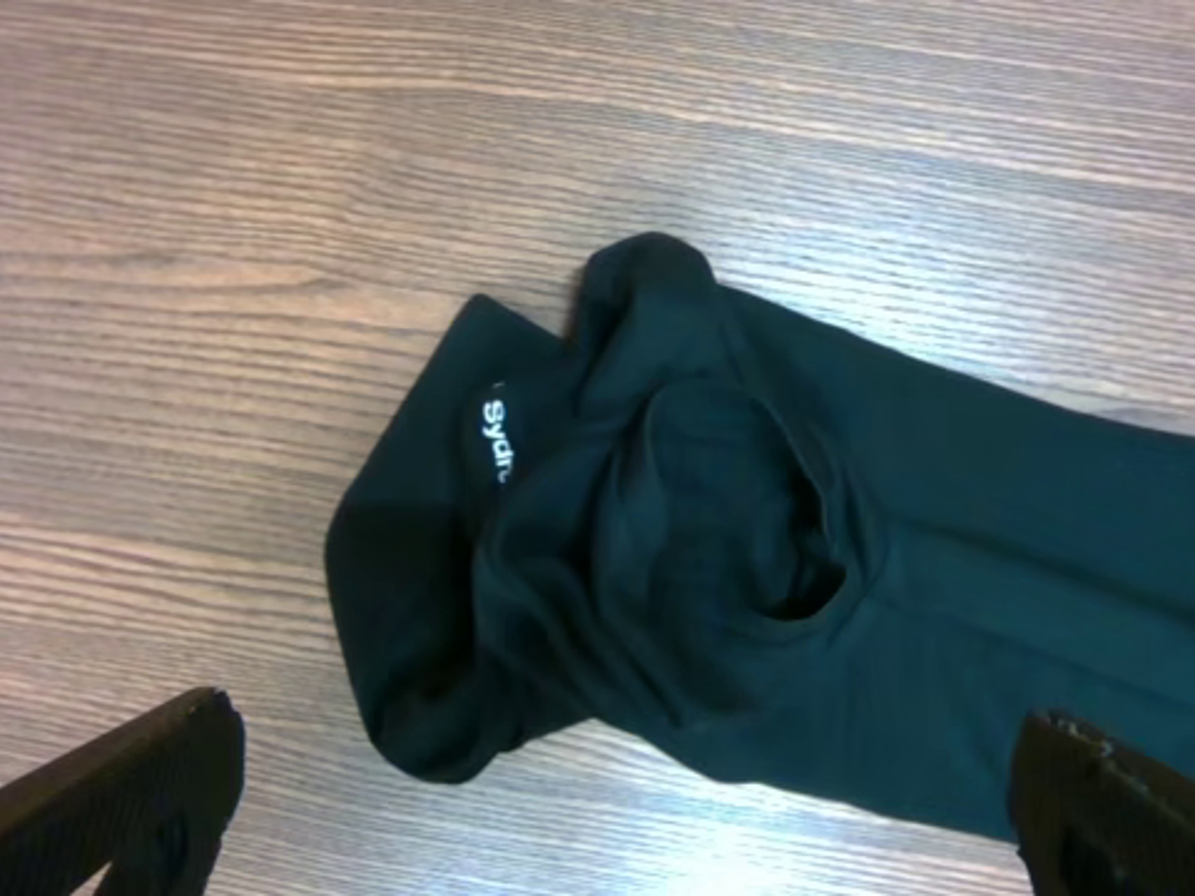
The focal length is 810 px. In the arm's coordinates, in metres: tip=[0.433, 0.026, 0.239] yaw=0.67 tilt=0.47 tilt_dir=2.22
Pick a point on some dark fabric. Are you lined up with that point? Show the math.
Dark fabric: pixel (812, 556)
Spot straight below the gripper: (620, 548)
Gap right in the picture ≈ 0.077 m
Gap up in the picture ≈ -0.005 m
Picture right, in the arm's axes = (cos(yaw), sin(yaw)) = (cos(0.67), sin(0.67)) = (0.784, 0.621)
Picture up, in the arm's axes = (-sin(yaw), cos(yaw)) = (-0.621, 0.784)
Move = gap right × picture right + gap up × picture up = 0.077 × (0.784, 0.621) + (-0.005) × (-0.621, 0.784) = (0.063, 0.044) m
New position = tip + move = (0.433, 0.026) + (0.063, 0.044) = (0.496, 0.070) m
Distance to move = √(0.063² + 0.044²) = 0.077 m
Lined up (within 0.02 m)? 0.077 ≥ 0.02, so no
